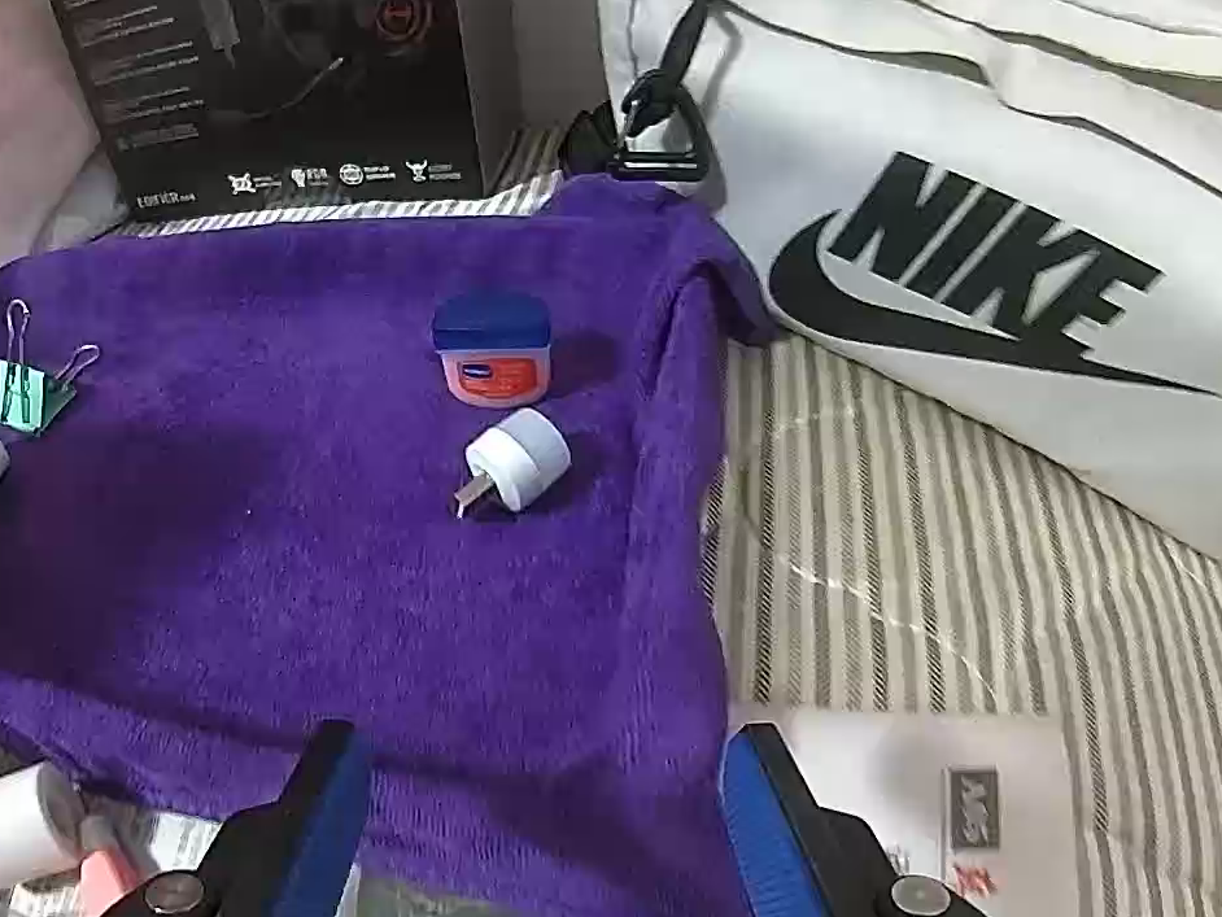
Would a 7 centimetres slot accommodate the small jar at <491, 341> widthwise? Answer yes or no. -> Yes.
please estimate depth for the small jar at <491, 341>
[centimetres] -> 23.6
please estimate depth for the Nike bag at <1046, 136>
[centimetres] -> 16.3
